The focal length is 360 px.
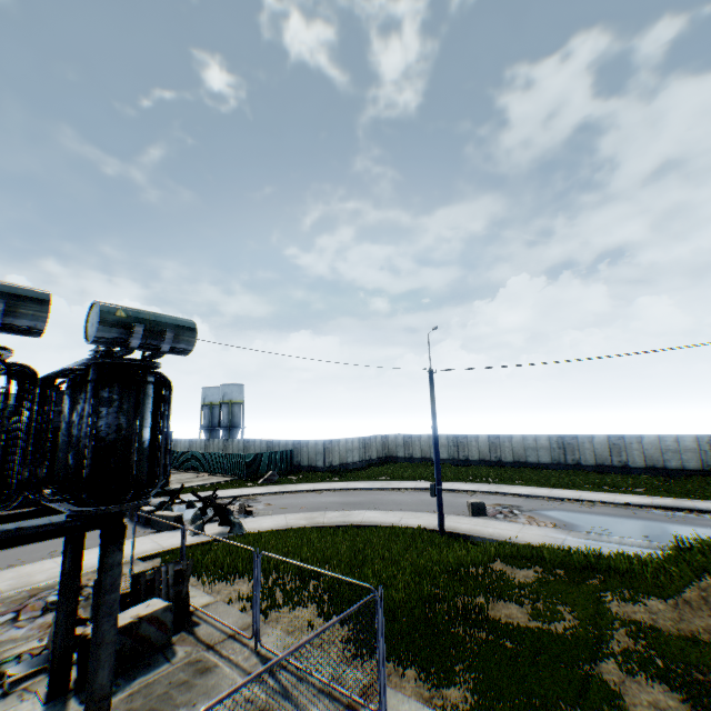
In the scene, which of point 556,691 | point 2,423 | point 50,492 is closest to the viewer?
point 2,423

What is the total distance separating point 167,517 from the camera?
62.4 ft

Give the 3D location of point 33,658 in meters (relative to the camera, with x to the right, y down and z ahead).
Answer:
(-7.15, 6.73, 7.91)

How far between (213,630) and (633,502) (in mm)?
23776

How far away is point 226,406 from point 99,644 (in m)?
58.7

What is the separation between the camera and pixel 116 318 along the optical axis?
20.8 ft

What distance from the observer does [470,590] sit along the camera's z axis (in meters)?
10.2

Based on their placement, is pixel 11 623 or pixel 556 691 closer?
pixel 556 691

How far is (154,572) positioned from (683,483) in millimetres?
34815

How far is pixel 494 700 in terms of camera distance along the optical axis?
22.3 ft

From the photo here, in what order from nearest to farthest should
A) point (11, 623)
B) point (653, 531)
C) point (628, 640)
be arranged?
1. point (628, 640)
2. point (11, 623)
3. point (653, 531)

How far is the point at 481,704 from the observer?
6.64 meters

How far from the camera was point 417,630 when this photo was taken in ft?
28.4

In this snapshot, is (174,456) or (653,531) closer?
(653,531)

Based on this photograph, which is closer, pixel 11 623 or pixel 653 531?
pixel 11 623

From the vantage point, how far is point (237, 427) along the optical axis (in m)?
61.9

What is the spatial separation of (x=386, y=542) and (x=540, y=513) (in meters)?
10.8

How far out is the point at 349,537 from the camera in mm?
15852

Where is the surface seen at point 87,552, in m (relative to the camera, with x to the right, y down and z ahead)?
(-11.69, 8.59, 15.48)

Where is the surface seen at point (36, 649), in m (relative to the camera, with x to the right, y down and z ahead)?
(-7.84, 7.21, 8.73)

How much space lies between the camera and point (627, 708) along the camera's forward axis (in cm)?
582

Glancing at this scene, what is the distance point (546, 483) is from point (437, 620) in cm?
2342

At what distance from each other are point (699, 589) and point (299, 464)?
35555 mm
